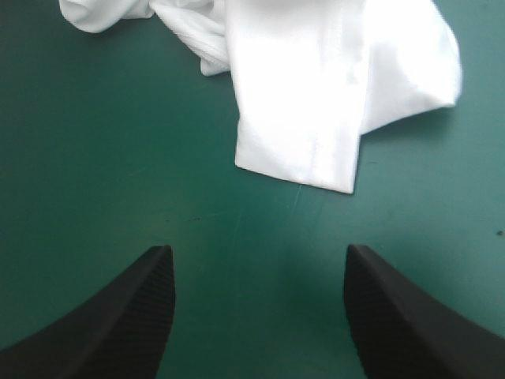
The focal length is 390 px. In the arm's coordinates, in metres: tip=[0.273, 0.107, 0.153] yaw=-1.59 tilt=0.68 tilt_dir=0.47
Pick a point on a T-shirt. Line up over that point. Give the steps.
T-shirt: pixel (308, 103)
Going straight down, the gripper lands at: (307, 270)
Error right in the image: about 0.003 m
Error up in the image: about 0.082 m
Image right, in the arm's axes = (cos(yaw), sin(yaw)) = (cos(-1.59), sin(-1.59)) = (-0.019, -1.000)
Image up, in the arm's axes = (-sin(yaw), cos(yaw)) = (1.000, -0.019)
Move = error right * image right + error up * image up = 0.003 * (-0.019, -1.000) + 0.082 * (1.000, -0.019) = (0.082, -0.005) m
New position = tip + move = (0.273, 0.107) + (0.082, -0.005) = (0.355, 0.102) m
Length of the move = sqrt(0.082^2 + (-0.005)^2) = 0.082 m
Lined up to begin with (within 0.02 m)? 0.082 >= 0.02, so no
